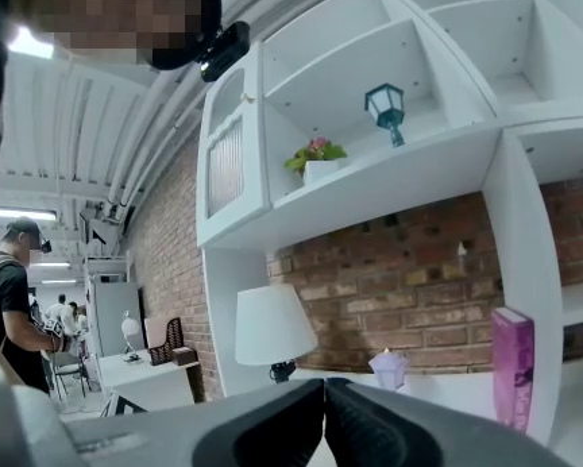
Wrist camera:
<question>what's the real distance point (x=443, y=315) to point (x=356, y=126)
Measure in centimetres. Tell me briefly.</question>
<answer>About 61.0 cm apart.</answer>
<question>Work out how far point (x=169, y=338) is from the camera's viewpoint. Measure in centimetres. Answer in a sentence.</question>
<answer>That's 129.0 cm.</answer>
<question>Straight-line distance, point (x=443, y=231) to point (x=409, y=115)? Measure in centimetres. Tell me briefly.</question>
<answer>About 34.1 cm.</answer>
<question>Quick one: depth of point (x=443, y=315)? Measure in centimetres. Tell me briefly.</question>
<answer>Approximately 41.4 cm.</answer>
<question>For this image, is the camera closer to point (x=356, y=126) or not, when compared with point (x=443, y=231)? Return a boolean.</question>
<answer>False</answer>
